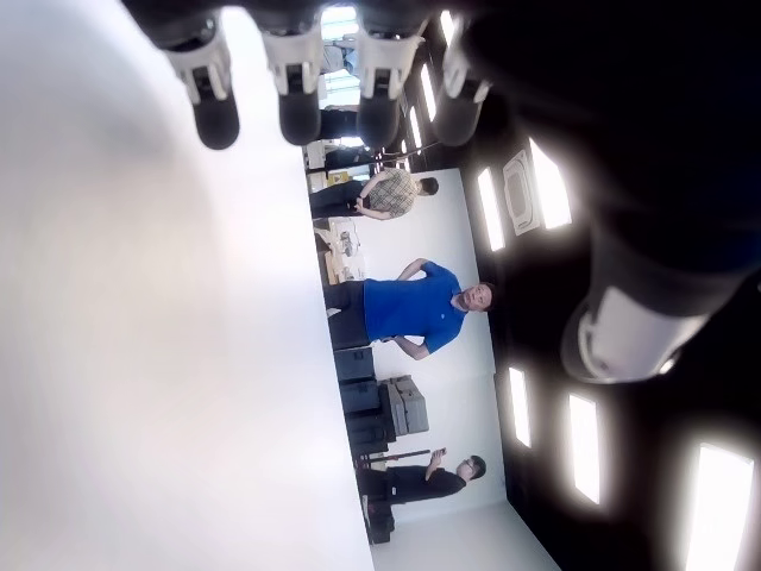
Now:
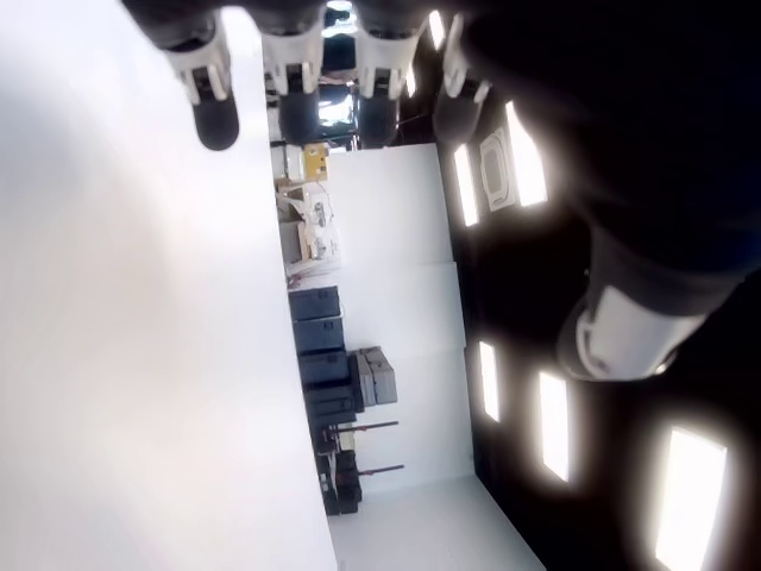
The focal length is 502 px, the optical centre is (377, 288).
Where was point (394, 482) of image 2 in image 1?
[426, 511]
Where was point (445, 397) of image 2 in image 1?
[476, 424]
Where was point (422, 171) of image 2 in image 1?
[447, 197]
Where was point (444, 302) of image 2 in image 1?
[472, 330]
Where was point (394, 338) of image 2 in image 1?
[424, 367]
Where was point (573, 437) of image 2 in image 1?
[604, 458]
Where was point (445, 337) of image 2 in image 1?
[474, 364]
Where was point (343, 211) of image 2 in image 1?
[369, 241]
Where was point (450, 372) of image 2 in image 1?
[480, 399]
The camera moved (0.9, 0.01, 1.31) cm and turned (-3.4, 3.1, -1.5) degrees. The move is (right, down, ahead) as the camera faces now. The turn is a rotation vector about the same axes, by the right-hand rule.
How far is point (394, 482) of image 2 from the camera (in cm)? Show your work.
Match in image 1: (426, 511)
Lens distortion: too large to triangulate
Depth ≈ 430.1 cm
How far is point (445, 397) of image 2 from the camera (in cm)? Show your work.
Match in image 1: (476, 424)
Lens distortion: small
Corrected for the turn = (476, 424) rotated by (3.4, -3.1, 1.5) degrees = (444, 394)
Shift in y = 394 - 397 = -3 px, too small to triangulate
Depth ≈ 433.2 cm
